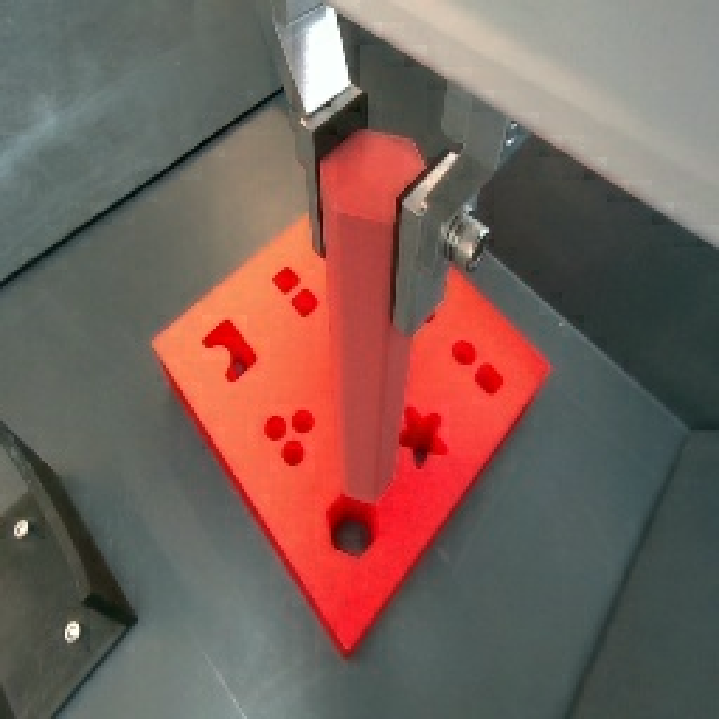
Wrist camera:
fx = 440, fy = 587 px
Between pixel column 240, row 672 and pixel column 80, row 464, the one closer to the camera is pixel column 240, row 672.
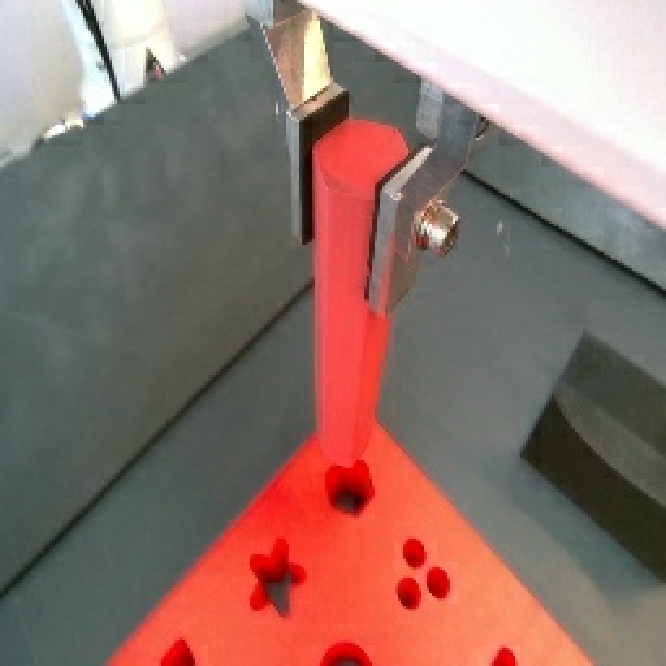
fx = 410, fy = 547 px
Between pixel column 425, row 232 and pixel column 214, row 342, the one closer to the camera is pixel column 425, row 232.
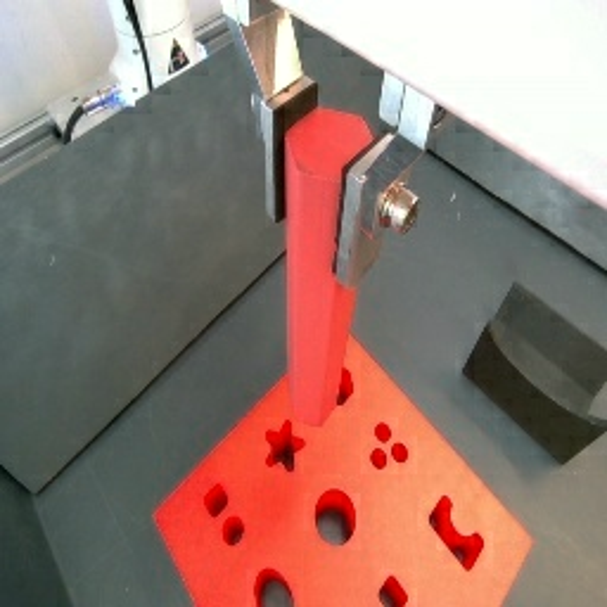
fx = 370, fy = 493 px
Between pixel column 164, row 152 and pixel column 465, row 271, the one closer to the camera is pixel column 164, row 152.
